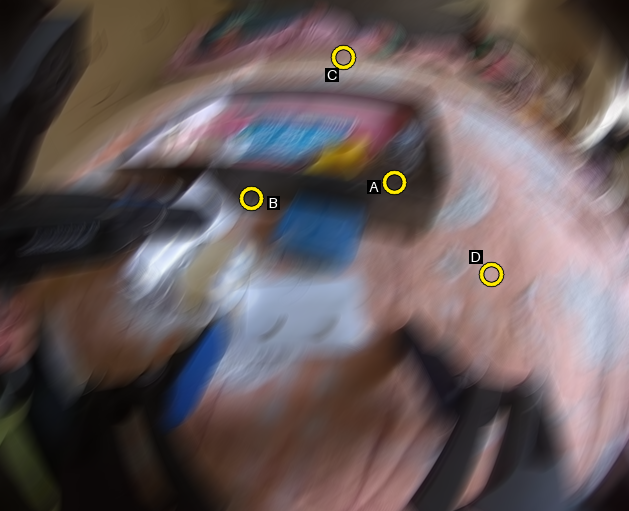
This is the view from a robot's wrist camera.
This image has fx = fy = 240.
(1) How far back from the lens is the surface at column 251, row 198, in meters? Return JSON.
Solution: {"estimate_m": 0.160}
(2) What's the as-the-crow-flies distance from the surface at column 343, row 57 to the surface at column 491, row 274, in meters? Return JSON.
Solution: {"estimate_m": 1.157}
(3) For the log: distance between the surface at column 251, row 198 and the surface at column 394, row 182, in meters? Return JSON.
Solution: {"estimate_m": 0.095}
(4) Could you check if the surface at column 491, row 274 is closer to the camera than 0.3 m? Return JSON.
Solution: {"estimate": true}
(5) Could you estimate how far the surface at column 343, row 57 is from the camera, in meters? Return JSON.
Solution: {"estimate_m": 0.811}
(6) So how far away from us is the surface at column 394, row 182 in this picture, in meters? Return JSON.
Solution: {"estimate_m": 0.116}
